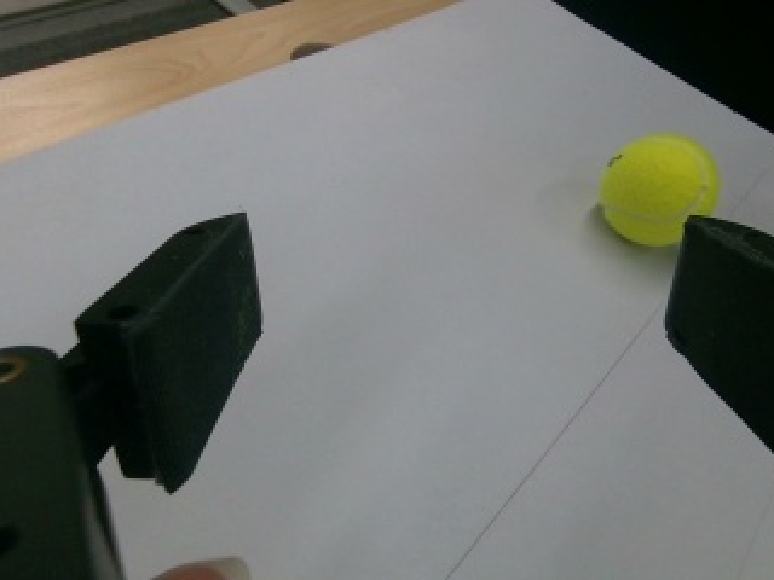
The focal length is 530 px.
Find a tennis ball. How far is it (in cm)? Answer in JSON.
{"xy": [659, 175], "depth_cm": 28.9}
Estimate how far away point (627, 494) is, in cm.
23.4
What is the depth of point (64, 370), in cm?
6.7
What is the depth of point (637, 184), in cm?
29.5
